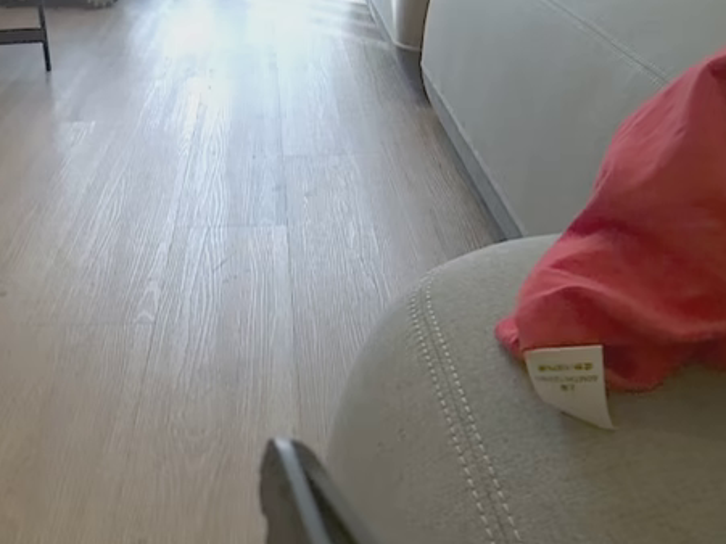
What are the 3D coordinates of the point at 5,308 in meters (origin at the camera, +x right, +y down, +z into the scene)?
(-0.505, 0.049, 1.081)

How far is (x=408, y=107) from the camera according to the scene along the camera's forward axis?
1.85 m

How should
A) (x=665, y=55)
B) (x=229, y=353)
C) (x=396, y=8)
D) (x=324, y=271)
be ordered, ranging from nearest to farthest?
1. (x=665, y=55)
2. (x=229, y=353)
3. (x=324, y=271)
4. (x=396, y=8)

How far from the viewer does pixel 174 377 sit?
950 mm

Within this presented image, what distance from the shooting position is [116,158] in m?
1.61

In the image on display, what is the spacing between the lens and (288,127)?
1.76 metres

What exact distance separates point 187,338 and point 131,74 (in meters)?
1.35

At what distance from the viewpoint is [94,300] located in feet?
3.63

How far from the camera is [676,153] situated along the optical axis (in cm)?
31.0

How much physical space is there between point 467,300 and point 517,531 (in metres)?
0.16

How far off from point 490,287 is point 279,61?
1.86 m

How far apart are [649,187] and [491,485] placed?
0.404 ft

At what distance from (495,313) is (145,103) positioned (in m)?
1.67

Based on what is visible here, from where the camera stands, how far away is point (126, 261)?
3.977 feet

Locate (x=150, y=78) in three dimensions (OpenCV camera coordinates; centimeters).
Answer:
(-55.9, -53.0, 215.1)

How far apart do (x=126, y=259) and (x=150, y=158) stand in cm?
45.1

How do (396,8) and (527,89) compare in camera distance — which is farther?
(396,8)

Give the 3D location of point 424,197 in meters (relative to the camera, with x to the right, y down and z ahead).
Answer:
(0.091, -0.121, 1.441)

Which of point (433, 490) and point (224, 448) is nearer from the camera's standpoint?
point (433, 490)

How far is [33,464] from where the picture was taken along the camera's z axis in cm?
79.6

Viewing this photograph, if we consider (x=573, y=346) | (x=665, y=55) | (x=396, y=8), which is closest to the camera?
(x=573, y=346)

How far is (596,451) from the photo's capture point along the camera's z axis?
1.106 feet

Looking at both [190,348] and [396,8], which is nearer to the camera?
[190,348]
